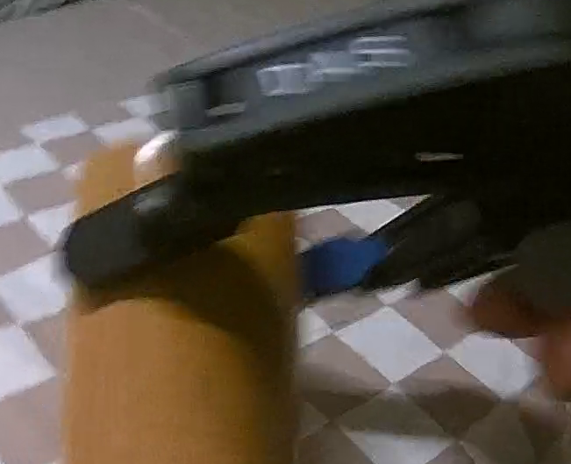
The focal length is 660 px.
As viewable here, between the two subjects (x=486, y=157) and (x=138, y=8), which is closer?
(x=486, y=157)

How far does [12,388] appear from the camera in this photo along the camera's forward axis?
0.244 m

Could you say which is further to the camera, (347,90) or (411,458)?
(411,458)

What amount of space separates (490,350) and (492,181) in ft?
0.719

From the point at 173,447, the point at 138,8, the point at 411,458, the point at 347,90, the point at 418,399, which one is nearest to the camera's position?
the point at 347,90

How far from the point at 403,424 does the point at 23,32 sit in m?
0.795

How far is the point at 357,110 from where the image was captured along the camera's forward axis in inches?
4.20

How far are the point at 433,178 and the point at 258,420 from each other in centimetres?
7.1

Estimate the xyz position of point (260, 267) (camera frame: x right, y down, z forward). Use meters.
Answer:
(-0.006, 0.009, 0.161)

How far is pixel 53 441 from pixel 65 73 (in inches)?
23.64

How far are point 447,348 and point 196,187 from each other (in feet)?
0.735

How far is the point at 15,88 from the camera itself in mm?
684

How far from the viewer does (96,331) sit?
15.1 cm

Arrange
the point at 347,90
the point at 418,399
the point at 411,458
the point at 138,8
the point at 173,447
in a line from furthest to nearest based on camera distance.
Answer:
the point at 138,8 > the point at 418,399 > the point at 411,458 > the point at 173,447 > the point at 347,90

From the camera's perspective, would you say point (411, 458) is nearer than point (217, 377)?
No

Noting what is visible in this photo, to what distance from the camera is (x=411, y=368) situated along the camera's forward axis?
29.8 cm

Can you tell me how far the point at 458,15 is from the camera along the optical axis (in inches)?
4.17

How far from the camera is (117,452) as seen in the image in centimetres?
14.1

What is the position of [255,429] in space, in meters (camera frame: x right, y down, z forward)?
(-0.007, 0.046, 0.150)

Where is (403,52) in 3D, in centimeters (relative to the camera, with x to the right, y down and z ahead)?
(2.1, -3.1, 10.8)

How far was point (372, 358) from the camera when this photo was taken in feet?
0.979

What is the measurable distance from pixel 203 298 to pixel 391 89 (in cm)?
7.1

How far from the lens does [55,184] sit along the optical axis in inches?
14.67
